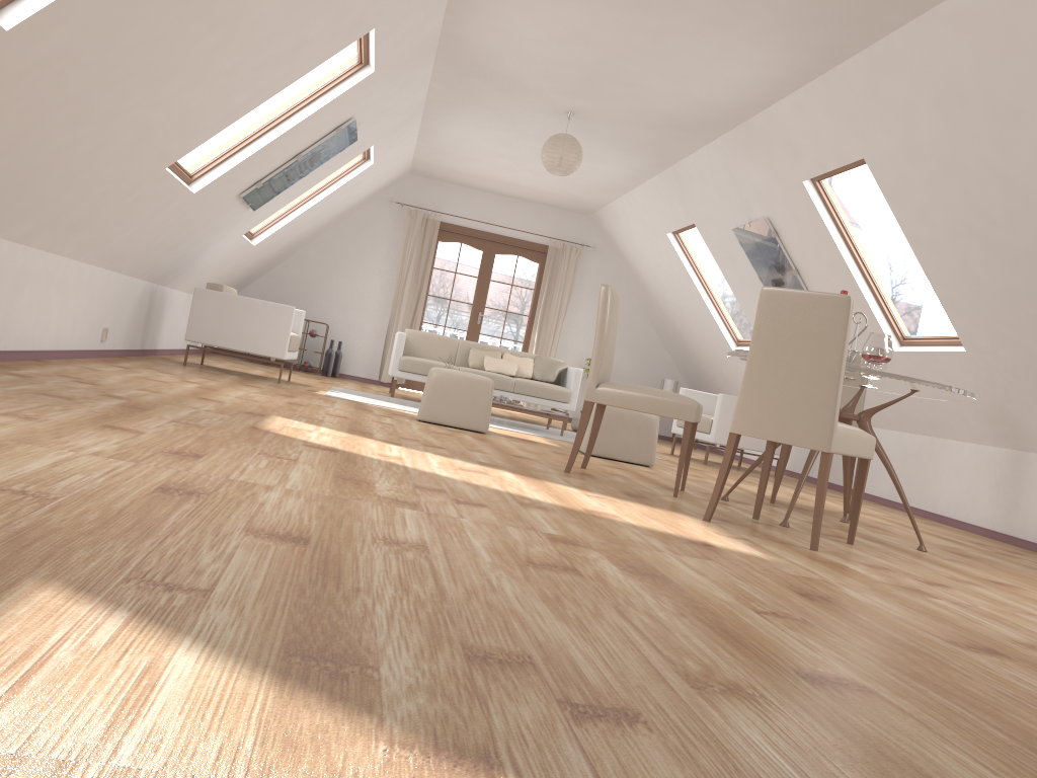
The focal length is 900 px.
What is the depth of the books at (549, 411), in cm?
802.4
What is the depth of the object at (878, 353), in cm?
412.9
